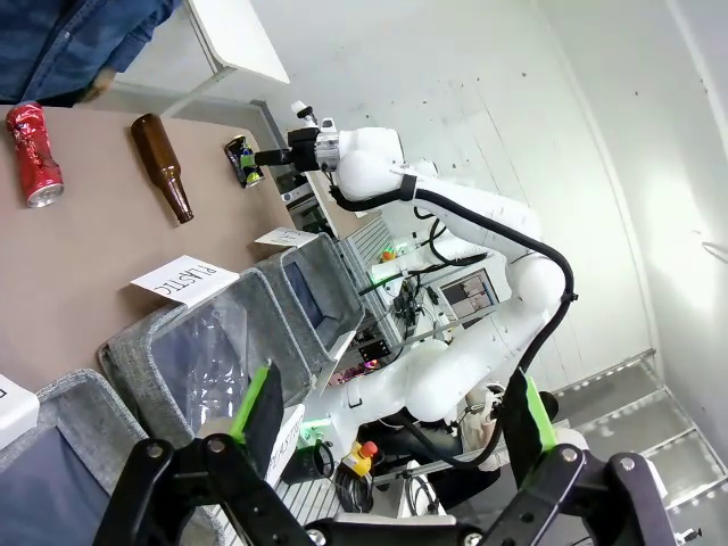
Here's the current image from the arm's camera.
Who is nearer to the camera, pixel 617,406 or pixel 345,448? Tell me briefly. Pixel 345,448.
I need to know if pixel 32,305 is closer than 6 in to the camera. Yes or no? no
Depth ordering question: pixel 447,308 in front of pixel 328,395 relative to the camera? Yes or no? no
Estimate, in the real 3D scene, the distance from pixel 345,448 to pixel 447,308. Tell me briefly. Just about 73 in.
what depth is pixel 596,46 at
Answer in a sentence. I'd estimate 87 in.
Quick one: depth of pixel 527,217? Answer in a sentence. The camera is 30 in from pixel 527,217.
